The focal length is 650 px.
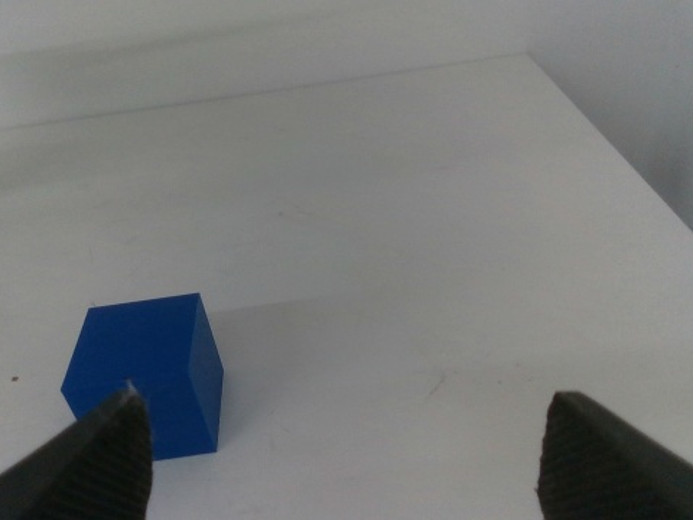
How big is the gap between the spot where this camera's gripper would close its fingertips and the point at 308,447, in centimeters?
16.0

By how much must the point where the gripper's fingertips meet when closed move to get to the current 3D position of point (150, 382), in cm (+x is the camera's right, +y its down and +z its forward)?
(-7.4, 1.4, 12.4)

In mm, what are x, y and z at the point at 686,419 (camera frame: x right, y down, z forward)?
(133, 63, 266)

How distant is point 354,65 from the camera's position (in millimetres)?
613

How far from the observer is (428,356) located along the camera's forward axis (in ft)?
1.011

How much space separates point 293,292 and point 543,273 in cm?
13.3

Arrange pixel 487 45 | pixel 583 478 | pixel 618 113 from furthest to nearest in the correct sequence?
pixel 618 113 > pixel 487 45 > pixel 583 478

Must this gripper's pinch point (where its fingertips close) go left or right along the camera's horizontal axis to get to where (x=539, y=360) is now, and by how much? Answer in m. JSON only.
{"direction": "right", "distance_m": 0.087}

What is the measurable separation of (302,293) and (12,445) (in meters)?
0.159

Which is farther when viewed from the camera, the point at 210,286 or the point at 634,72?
the point at 634,72

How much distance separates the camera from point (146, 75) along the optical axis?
1.971 ft

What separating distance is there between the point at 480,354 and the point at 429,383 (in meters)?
0.029

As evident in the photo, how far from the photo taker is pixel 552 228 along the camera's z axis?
0.383m

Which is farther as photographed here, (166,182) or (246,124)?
(246,124)

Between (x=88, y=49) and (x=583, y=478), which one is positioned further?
(x=88, y=49)

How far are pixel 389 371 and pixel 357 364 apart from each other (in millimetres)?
16

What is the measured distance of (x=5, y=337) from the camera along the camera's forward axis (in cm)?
35.4

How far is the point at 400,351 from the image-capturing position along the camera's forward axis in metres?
0.313

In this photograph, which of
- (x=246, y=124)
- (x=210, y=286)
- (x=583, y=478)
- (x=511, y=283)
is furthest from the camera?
(x=246, y=124)

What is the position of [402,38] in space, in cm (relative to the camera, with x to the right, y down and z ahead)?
(5.0, -20.2, 60.3)

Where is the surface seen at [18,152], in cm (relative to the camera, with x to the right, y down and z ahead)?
(-29.4, -9.6, 56.9)

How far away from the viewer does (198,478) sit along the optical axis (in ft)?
0.869

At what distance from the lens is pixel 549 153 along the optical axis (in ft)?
1.495

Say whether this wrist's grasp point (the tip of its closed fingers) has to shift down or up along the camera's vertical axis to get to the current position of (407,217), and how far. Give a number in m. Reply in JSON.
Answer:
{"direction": "up", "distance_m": 0.059}

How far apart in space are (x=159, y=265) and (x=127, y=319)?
0.415ft

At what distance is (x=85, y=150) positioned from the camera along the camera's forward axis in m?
0.554

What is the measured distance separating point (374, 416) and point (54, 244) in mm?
268
